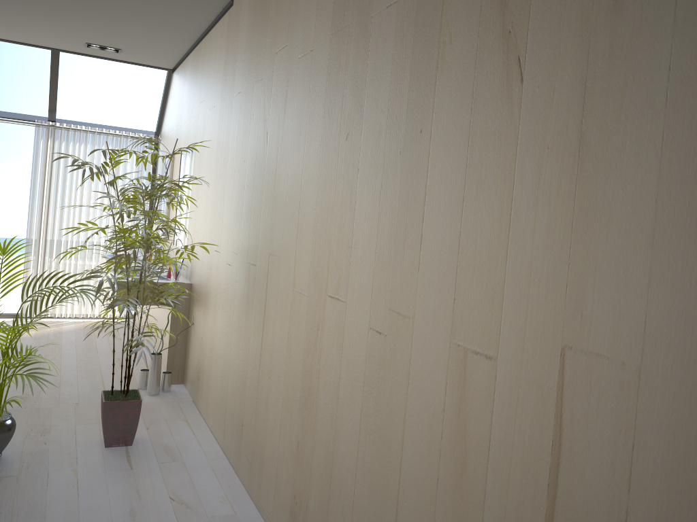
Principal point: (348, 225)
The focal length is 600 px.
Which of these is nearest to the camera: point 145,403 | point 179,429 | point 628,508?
point 628,508

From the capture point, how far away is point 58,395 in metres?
4.08

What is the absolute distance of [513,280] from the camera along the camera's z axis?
1.33 meters

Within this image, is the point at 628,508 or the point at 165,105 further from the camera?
the point at 165,105

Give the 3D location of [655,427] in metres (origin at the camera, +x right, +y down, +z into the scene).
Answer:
(0.50, 0.33, 0.99)

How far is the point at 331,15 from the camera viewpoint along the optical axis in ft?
7.93

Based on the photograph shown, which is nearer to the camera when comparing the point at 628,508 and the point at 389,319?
the point at 628,508

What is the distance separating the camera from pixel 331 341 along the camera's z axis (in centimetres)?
218

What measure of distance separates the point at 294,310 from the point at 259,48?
1.58 meters

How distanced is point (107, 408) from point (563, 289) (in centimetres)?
284

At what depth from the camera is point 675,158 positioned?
3.26 ft

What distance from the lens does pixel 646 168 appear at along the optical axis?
104 cm

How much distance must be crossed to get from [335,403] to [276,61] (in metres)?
1.76

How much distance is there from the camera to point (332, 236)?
224 centimetres

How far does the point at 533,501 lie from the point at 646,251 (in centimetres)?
57

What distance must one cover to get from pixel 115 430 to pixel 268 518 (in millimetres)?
1151

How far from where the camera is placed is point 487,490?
1.35 meters

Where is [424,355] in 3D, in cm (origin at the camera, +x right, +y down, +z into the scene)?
(20, 35, 163)

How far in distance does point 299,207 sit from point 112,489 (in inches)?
63.9

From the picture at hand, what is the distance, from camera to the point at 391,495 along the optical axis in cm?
173

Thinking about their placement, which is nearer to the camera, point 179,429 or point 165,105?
point 179,429

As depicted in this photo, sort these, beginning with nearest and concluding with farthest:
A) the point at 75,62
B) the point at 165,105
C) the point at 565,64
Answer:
the point at 565,64 → the point at 165,105 → the point at 75,62

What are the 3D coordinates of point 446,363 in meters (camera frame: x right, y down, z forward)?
(0.25, 0.35, 1.53)
